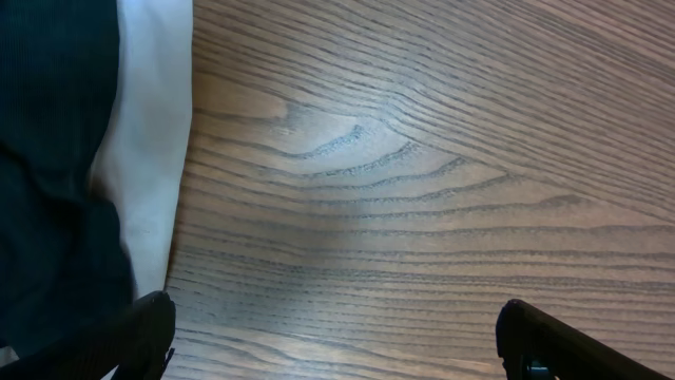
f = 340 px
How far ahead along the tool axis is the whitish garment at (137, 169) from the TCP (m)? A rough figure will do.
0.06 metres forward.
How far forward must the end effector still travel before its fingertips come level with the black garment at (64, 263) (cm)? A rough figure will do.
Roughly 4 centimetres ahead of the tips.
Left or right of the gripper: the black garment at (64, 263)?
From what I can see, left.
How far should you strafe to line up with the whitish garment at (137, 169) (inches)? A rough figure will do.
Something like 3 inches to the left.
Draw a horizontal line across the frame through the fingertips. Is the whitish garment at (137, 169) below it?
No.
